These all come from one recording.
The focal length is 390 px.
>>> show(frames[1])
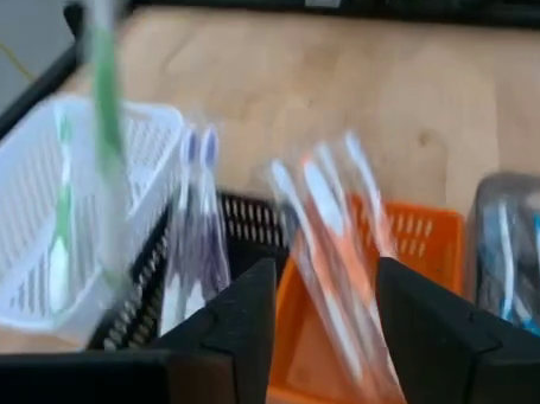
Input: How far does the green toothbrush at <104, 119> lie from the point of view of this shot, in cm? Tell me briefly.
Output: Close to 16.8 cm.
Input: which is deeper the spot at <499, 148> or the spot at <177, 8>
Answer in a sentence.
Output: The spot at <177, 8> is deeper.
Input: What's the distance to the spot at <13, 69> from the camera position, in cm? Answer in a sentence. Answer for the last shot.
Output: It's roughly 213.6 cm from the lens.
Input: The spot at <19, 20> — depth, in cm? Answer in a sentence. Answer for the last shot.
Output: It's 248.8 cm away.
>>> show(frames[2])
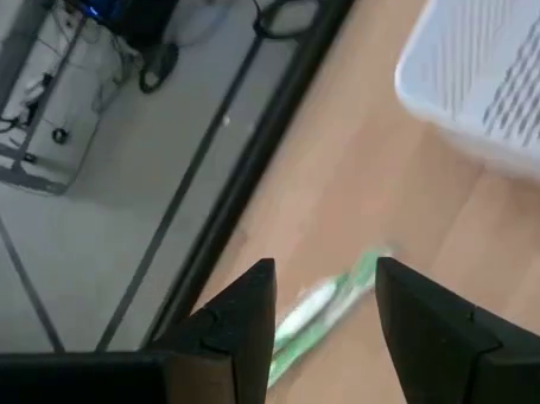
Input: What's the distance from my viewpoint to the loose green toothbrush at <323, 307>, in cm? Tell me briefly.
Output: Estimated at 25.8 cm.
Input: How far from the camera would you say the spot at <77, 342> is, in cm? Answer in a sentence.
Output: I'd say 185.2 cm.
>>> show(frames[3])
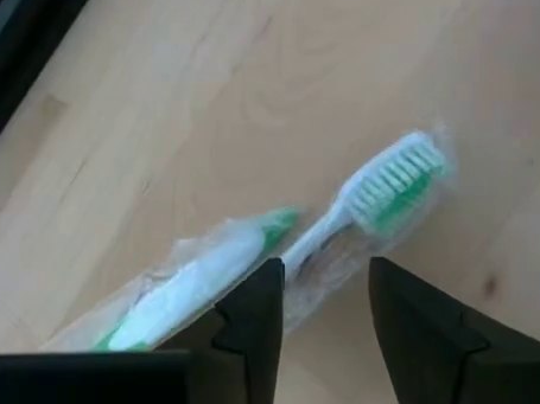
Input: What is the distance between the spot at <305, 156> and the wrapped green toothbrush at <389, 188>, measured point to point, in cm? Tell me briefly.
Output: approx 2.7 cm
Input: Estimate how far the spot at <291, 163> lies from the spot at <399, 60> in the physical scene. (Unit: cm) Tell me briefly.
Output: Somewhere around 4.3 cm.
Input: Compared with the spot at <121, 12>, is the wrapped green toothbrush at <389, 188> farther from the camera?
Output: No.
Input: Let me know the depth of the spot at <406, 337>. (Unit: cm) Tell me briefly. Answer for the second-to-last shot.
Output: About 8.3 cm.
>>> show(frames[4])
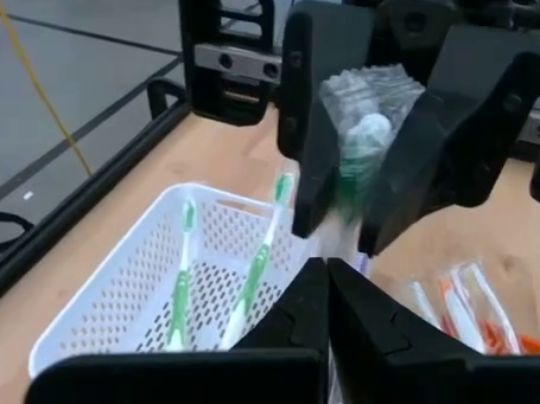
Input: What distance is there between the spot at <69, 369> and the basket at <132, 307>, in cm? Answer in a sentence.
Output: It comes to 31.8 cm.
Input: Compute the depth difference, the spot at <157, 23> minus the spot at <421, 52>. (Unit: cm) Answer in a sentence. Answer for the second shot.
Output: The gap is 197.4 cm.
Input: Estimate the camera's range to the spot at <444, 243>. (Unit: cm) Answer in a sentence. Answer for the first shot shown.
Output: Its depth is about 27.9 cm.
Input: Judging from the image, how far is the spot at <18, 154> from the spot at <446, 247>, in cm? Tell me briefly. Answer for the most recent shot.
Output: approx 198.8 cm
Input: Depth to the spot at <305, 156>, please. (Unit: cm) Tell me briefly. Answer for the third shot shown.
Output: Looks like 11.5 cm.
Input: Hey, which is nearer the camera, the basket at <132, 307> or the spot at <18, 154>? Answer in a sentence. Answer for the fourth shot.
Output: The basket at <132, 307> is nearer the lens.
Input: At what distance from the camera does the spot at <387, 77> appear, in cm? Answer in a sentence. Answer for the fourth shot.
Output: I'd say 12.2 cm.
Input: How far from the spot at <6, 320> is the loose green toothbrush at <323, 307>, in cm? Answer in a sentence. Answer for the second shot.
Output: It comes to 270.4 cm.
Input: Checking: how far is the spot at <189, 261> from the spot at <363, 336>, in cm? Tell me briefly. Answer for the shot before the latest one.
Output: Around 5.6 cm, point to point.
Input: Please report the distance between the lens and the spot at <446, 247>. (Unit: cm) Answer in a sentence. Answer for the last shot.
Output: It's 41.9 cm away.
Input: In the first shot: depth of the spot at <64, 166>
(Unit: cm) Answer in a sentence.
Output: Its depth is about 35.0 cm.
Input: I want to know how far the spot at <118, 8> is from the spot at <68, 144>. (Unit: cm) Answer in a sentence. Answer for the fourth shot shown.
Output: They're about 201.3 cm apart.
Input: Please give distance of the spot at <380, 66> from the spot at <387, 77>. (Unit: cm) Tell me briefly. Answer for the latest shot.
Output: 1.6 cm
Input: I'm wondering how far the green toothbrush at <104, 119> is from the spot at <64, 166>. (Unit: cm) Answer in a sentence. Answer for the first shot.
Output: The distance is about 21.4 cm.
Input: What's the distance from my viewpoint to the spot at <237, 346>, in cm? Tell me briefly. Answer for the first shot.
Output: 6.2 cm or so.
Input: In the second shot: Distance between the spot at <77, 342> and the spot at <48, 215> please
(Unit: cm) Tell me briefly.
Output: Somewhere around 90.4 cm.
